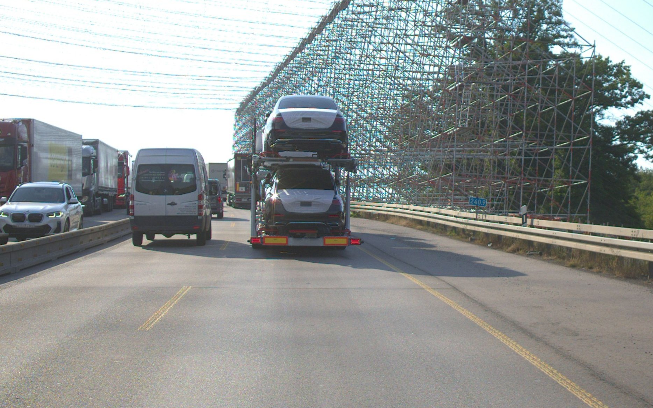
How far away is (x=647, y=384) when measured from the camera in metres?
9.45

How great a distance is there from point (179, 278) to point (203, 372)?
1053cm

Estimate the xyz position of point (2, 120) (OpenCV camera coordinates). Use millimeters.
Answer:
(-11117, -2856, 41052)

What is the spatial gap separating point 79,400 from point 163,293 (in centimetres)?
863

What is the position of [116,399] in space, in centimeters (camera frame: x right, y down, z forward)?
(-152, 141, 869)

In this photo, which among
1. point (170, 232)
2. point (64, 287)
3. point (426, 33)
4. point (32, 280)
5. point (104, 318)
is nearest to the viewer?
point (104, 318)

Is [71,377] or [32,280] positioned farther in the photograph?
[32,280]

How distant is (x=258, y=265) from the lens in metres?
23.8

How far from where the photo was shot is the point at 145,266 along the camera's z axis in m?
23.3

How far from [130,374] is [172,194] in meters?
21.2

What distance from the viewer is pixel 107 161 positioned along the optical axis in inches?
2446

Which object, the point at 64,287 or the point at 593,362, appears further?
the point at 64,287

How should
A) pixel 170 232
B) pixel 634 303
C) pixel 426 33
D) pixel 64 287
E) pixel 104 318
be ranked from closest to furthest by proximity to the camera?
pixel 104 318 < pixel 634 303 < pixel 64 287 < pixel 170 232 < pixel 426 33

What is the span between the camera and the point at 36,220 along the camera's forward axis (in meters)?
31.5

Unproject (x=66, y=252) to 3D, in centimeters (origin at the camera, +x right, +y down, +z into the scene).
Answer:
(-558, 103, 2573)

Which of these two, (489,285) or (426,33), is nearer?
(489,285)

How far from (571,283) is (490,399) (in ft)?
37.8

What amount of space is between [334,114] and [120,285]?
370 inches

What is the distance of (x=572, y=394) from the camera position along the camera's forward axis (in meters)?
8.97

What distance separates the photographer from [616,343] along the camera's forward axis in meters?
11.8

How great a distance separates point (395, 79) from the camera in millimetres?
70630

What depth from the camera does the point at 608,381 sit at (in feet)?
31.4

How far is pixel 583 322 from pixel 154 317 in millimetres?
5007
